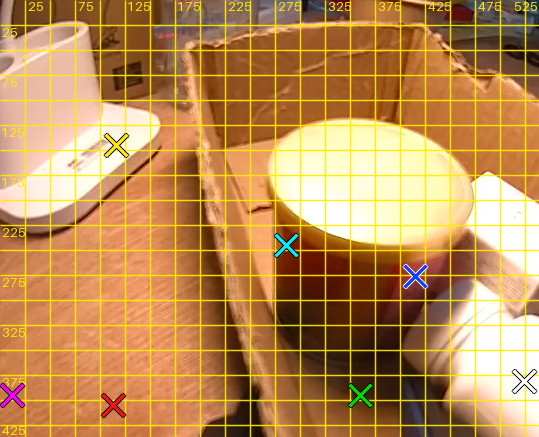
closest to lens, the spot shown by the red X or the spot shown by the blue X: The spot shown by the blue X
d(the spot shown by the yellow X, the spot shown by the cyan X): 146mm
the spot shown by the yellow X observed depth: 211mm
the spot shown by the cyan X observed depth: 104mm
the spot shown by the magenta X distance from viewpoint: 118mm
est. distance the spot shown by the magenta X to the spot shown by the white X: 165mm
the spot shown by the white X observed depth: 82mm
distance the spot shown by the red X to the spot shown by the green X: 82mm
